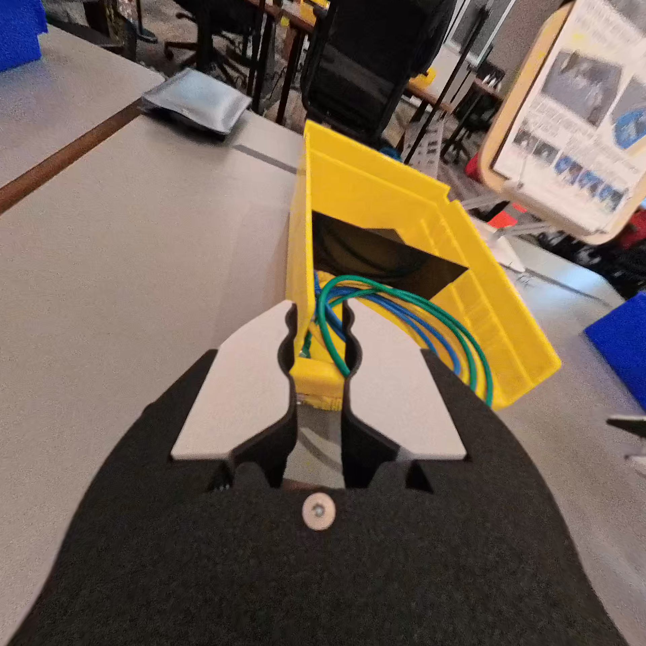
What is the depth value of the poster board @ [576, 122] in millimetres? Number only.

419

Find how much deeper the spot at [392, 119] is than the spot at [108, 643] in this image. Answer in millimetres. Number only.

4134

How far off is the poster board @ [576, 122] from the spot at [392, 119] in millimetres? Number only.

4741

Checking: how far is the grey pouch @ [199, 101] from the spot at [451, 460] in millimetres? Number only.

542

